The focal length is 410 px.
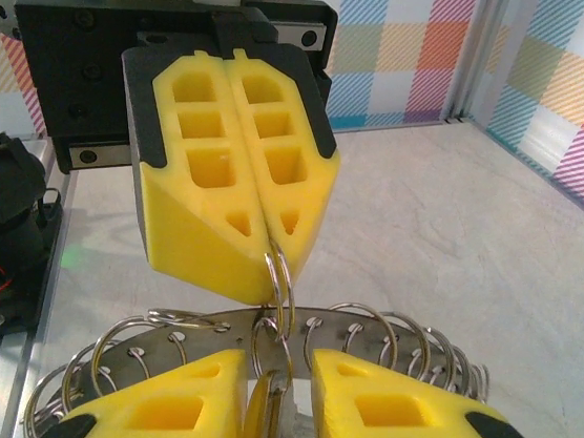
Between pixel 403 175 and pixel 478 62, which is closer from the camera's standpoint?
pixel 403 175

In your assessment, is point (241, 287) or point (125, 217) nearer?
point (241, 287)

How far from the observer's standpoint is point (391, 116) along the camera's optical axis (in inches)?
33.93

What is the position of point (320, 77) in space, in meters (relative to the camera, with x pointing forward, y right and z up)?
(0.158, 0.011, 0.054)

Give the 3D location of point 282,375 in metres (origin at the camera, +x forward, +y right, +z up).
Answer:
(0.103, -0.003, -0.039)

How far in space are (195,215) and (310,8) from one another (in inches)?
3.85

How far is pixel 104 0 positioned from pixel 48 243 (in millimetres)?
431

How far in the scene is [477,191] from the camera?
62.8 cm

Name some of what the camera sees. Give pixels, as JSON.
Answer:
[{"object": "small split ring", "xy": [278, 269]}, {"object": "yellowish tag", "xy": [259, 417]}]

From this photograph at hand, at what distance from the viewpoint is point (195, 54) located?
4.32 inches

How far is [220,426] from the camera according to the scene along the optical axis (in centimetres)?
6.1

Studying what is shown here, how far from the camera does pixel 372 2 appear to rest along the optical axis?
2.297ft

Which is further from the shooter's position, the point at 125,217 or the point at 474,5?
the point at 474,5

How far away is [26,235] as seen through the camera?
0.419 meters

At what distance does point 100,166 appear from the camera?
151 millimetres

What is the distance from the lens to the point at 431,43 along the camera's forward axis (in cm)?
78.1

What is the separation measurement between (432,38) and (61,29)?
2.607 ft

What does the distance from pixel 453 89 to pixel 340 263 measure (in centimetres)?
55.5
